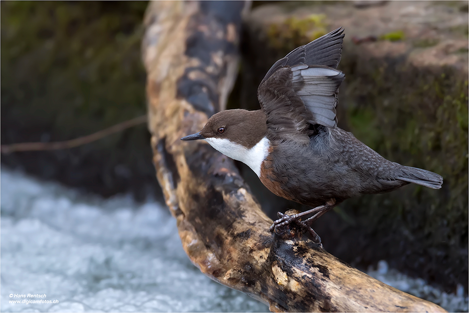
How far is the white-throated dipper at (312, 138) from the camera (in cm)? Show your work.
Endpoints: (180, 140), (342, 33)
Real size: about 12.1 cm
Size in pixels = sqrt((342 - 180)^2 + (140 - 33)^2) = 194 px
Focal length: about 7900 px
Distance from the camera = focal length * real size / size in pixels = 7900 * 12.1 / 194 = 492.7 cm
